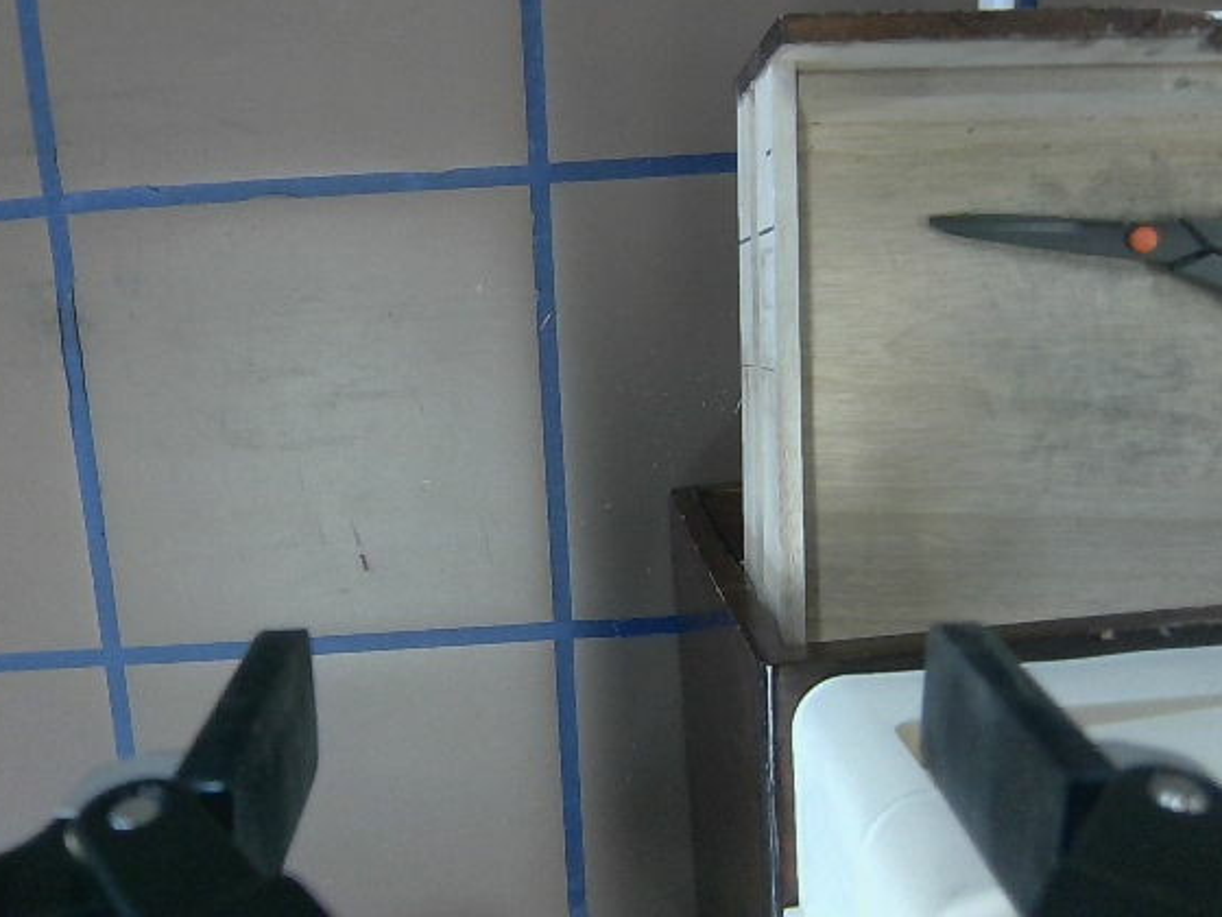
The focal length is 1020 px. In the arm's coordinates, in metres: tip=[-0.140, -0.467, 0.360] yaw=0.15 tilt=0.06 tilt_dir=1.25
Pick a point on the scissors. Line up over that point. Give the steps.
Scissors: pixel (1185, 249)
Going straight down, the gripper lands at: (567, 356)
Offset right in the image ≈ 0.234 m
Offset up in the image ≈ 0.052 m
Image right, in the arm's axes = (cos(yaw), sin(yaw)) = (cos(0.15), sin(0.15)) = (0.989, 0.149)
Image up, in the arm's axes = (-sin(yaw), cos(yaw)) = (-0.149, 0.989)
Move = offset right · image right + offset up · image up = 0.234 · (0.989, 0.149) + 0.052 · (-0.149, 0.989) = (0.224, 0.086) m
New position = tip + move = (-0.140, -0.467) + (0.224, 0.086) = (0.084, -0.381) m
Distance to move = √(0.224² + 0.086²) = 0.240 m
Already lined up (within 0.02 m)? 0.240 ≥ 0.02, so no
